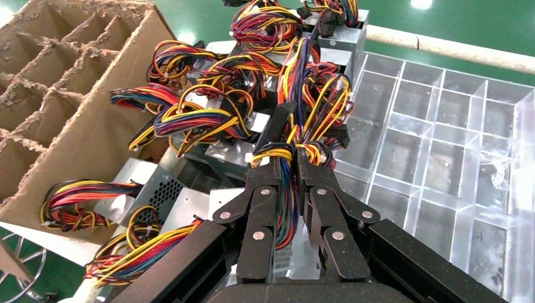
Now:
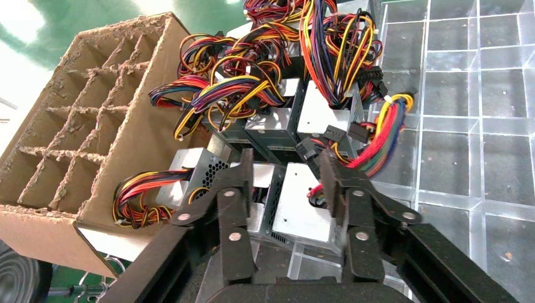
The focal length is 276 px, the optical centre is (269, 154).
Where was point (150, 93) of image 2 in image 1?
[111, 92]
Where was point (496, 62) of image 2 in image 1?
[446, 136]
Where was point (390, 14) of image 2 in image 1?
[368, 63]
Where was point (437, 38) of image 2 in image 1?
[403, 98]
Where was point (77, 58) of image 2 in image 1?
[32, 19]
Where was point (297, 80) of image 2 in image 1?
[267, 117]
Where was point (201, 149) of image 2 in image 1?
[155, 166]
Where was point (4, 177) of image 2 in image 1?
out of view
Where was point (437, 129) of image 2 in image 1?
[385, 186]
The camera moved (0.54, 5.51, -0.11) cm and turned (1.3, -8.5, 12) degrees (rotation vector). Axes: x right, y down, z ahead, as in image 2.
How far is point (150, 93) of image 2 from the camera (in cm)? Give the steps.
Same point in image 1: (111, 92)
Lens distortion: small
Corrected for the turn = (111, 92) rotated by (-1.3, 8.5, -12) degrees = (154, 130)
Shift in y = 130 - 93 = 37 px
Pixels from centre = 130 - 154 = -24 px
Depth = (focal length * move down - pixels from centre * move ahead) / shift = (276 * 5.51 - (-24) * (-0.11)) / 37 = (1520.76 - 2.64) / 37 = 1518.12 / 37 = 41.0 cm
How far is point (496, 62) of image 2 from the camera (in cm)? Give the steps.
Same point in image 1: (446, 136)
Lens distortion: small
Corrected for the turn = (446, 136) rotated by (-1.3, 8.5, -12) degrees = (501, 95)
Shift in y = 95 - 62 = 33 px
Pixels from centre = 95 - 154 = -59 px
Depth = (focal length * move down - pixels from centre * move ahead) / shift = (276 * 5.51 - (-59) * (-0.11)) / 33 = (1520.76 - 6.49) / 33 = 1514.27 / 33 = 45.9 cm
